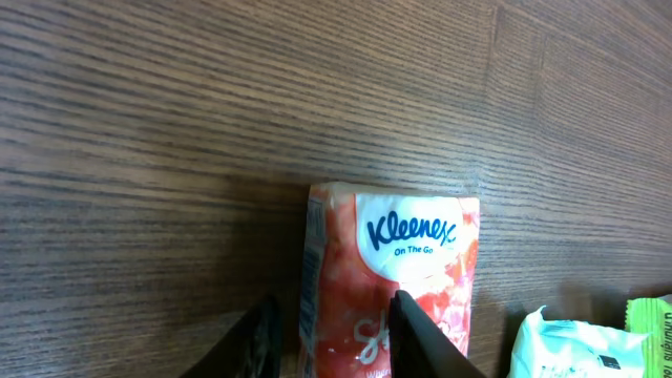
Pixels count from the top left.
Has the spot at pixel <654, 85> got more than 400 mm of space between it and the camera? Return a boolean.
False
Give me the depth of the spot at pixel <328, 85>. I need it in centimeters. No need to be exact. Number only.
11
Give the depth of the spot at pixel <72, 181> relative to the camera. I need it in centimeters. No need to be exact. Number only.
8
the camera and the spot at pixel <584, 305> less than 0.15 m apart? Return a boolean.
False
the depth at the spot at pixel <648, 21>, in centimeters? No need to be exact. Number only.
22
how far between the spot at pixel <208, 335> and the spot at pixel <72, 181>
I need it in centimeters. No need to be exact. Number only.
5
